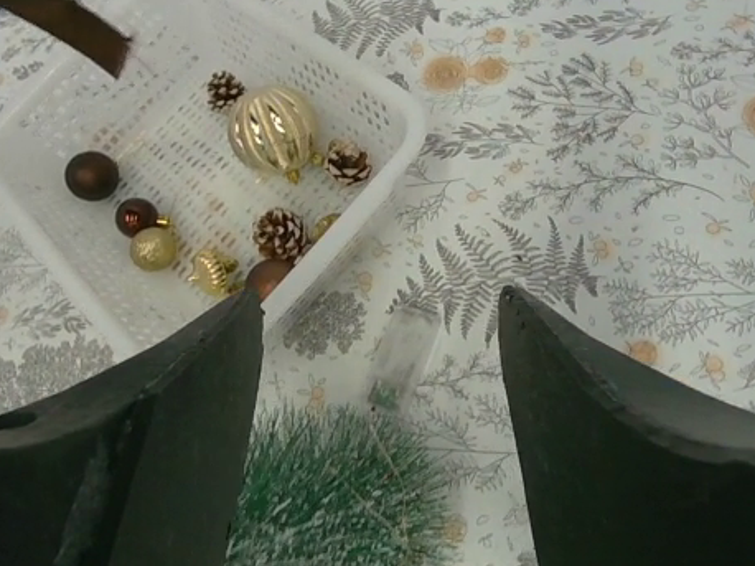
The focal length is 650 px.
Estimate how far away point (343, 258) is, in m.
0.532
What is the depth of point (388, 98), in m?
0.456
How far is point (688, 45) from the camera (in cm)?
52.4
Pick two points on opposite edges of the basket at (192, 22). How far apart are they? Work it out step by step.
Physical span ≈ 26.5 cm
Edge pixels: (73, 299), (313, 33)
Apparent span = sqrt((313 - 73)^2 + (299 - 33)^2) = 358 px
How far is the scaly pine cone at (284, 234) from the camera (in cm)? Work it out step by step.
Physical span ≈ 4.1 cm
Edge pixels: (254, 234), (305, 234)
Apparent span = 305 - 254 = 51 px
Depth = focal length * physical span / apparent span = 650 * 4.1 / 51 = 52.3 cm
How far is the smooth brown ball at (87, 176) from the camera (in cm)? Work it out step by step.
Physical span ≈ 4.7 cm
Edge pixels: (65, 176), (119, 176)
Apparent span = 119 - 65 = 54 px
Depth = focal length * physical span / apparent span = 650 * 4.7 / 54 = 56.6 cm
